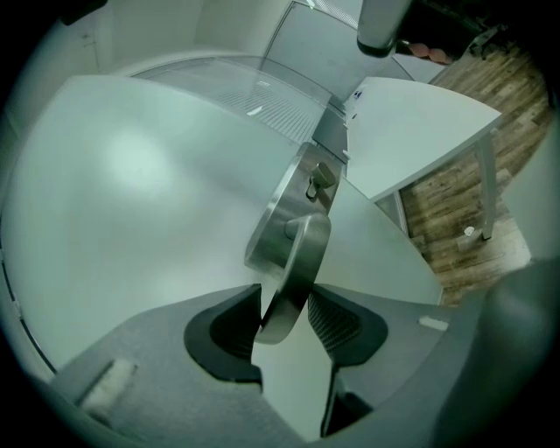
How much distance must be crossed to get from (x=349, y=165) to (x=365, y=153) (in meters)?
0.099

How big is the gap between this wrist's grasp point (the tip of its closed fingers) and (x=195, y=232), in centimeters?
26.5

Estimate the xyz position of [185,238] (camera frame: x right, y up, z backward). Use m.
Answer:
(-0.217, -0.037, -0.259)

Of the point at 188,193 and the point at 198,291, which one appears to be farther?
the point at 188,193

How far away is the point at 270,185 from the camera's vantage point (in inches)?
16.03

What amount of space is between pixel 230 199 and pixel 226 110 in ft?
1.500

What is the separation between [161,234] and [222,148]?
12.43 inches

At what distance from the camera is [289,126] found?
0.600 meters

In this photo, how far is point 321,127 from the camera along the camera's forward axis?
635 mm

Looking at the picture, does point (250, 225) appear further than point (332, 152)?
No

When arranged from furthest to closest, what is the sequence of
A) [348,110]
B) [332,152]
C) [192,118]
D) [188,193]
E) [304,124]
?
1. [348,110]
2. [304,124]
3. [332,152]
4. [192,118]
5. [188,193]

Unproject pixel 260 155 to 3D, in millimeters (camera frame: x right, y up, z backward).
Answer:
(-74, 237, -437)

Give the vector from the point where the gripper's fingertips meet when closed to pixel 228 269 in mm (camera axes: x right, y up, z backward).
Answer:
(-127, -56, -169)

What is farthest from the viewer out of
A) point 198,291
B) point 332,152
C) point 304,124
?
point 304,124

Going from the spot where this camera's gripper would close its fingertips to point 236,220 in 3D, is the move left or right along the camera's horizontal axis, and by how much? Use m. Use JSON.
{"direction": "left", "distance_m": 0.122}

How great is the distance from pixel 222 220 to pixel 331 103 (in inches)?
62.92

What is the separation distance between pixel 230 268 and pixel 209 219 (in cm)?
12.8

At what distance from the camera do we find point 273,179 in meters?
0.420

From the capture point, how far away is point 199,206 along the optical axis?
0.297m

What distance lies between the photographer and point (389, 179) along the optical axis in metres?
0.332

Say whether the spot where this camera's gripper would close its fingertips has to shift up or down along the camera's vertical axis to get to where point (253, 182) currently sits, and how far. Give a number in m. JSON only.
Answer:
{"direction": "up", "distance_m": 0.173}

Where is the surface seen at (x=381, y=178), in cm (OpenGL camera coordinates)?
(33.3, 14.2, -36.4)

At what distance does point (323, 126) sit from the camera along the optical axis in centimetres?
65.1

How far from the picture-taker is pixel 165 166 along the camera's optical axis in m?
0.284

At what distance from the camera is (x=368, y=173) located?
1.425 feet

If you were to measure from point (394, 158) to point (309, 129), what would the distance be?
523mm

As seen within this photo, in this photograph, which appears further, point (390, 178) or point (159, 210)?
point (390, 178)
